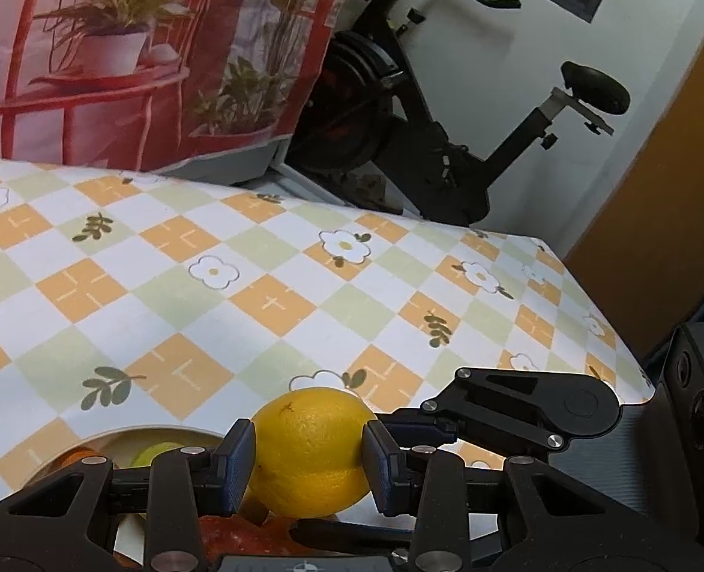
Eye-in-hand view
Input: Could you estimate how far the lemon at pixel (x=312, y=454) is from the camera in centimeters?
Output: Depth: 14.7 cm.
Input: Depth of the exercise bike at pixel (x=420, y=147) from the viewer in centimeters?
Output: I'd say 131.1 cm.
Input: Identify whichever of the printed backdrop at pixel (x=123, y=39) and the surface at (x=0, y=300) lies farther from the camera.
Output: Looks like the printed backdrop at pixel (x=123, y=39).
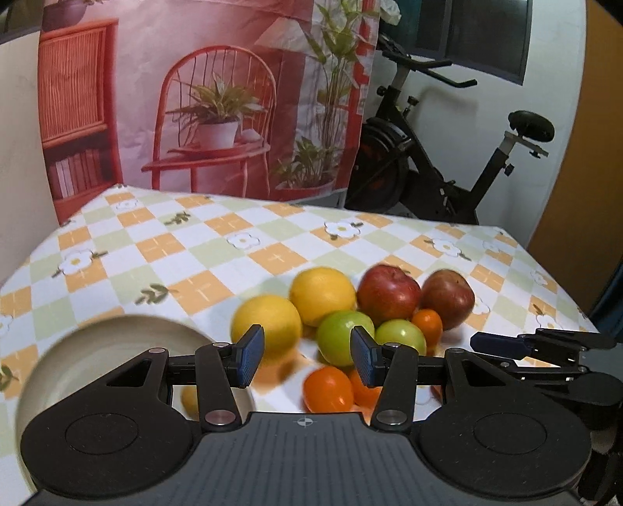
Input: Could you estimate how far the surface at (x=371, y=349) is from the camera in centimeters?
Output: Depth: 10.9 cm.
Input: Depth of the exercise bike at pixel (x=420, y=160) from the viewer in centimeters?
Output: I'd say 119.4 cm.
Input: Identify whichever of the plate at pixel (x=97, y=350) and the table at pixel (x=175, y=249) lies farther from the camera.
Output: Looks like the table.
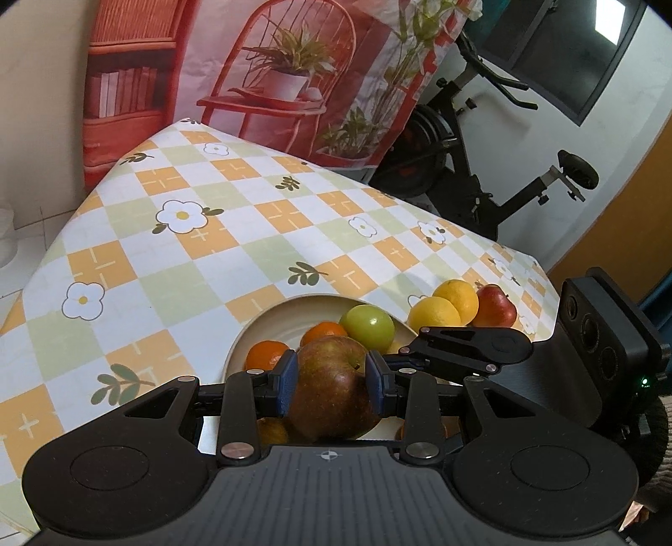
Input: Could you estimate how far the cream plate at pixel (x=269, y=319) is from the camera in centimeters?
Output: Depth: 23.3 cm.
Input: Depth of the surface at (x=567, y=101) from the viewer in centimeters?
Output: I'd say 101.9 cm.
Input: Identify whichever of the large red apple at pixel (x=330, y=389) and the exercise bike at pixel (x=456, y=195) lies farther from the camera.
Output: Looks like the exercise bike.
